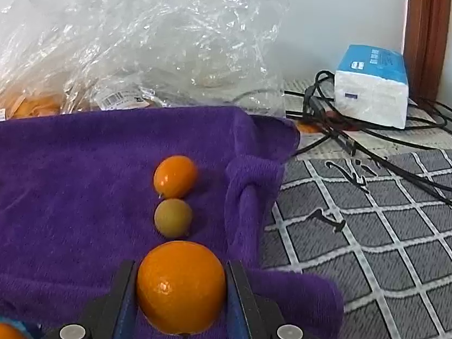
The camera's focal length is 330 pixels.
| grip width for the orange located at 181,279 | 0.028 m |
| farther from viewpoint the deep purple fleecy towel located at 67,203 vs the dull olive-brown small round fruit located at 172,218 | The deep purple fleecy towel |
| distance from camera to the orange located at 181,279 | 0.099 m |
